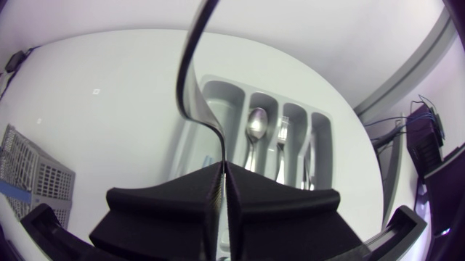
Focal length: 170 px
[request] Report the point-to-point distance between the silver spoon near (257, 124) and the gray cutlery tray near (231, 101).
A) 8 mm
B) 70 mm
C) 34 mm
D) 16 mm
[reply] B)
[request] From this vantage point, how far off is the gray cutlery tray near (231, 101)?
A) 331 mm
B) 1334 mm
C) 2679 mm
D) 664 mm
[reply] A)
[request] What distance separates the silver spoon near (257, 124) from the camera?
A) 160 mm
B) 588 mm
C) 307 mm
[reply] C)
